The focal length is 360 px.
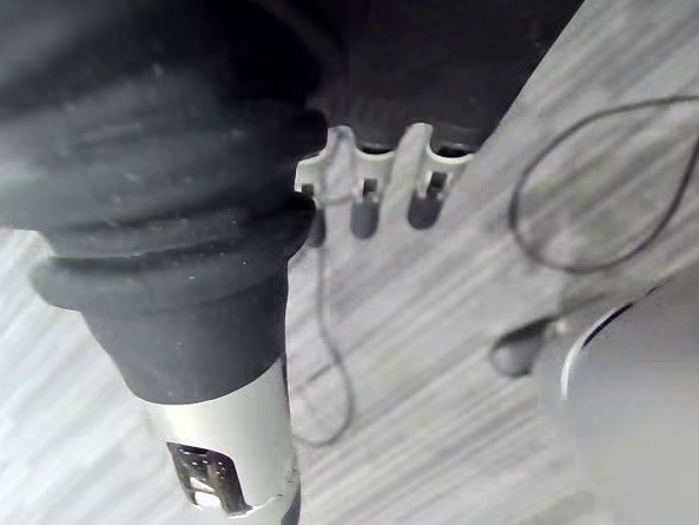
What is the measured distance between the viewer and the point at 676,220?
51.6cm

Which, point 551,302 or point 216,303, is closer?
point 216,303

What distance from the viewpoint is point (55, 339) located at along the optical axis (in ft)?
2.593

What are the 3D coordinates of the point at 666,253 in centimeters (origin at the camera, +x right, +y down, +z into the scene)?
(44.6, -1.3, 51.6)

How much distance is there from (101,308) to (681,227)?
26.94 inches

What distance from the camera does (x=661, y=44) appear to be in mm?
546

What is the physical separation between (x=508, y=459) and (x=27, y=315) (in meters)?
1.063

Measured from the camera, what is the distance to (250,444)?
2.91 inches

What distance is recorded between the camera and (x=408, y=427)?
21.49 inches

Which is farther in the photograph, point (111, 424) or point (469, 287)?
point (111, 424)

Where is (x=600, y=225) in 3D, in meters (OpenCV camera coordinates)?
(0.370, -0.053, 0.542)

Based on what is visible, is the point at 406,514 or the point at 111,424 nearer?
the point at 406,514

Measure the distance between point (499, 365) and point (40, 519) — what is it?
105.9 cm

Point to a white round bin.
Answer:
(655, 420)

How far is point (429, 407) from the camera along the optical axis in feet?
1.769

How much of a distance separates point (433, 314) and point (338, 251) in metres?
0.183

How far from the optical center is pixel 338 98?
7.2cm

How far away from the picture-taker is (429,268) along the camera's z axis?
1.801ft
